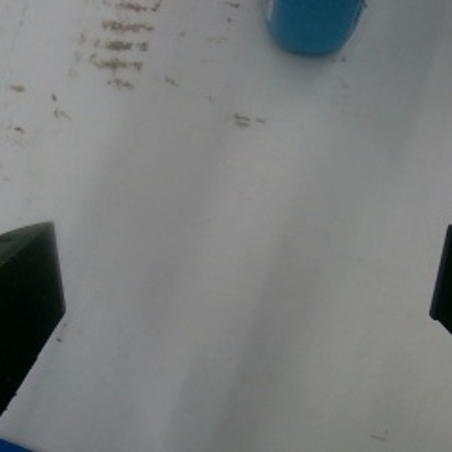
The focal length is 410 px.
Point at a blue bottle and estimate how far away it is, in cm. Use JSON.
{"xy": [311, 23], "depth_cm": 18.7}
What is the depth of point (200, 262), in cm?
20.4
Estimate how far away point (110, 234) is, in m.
0.211
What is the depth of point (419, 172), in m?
0.200
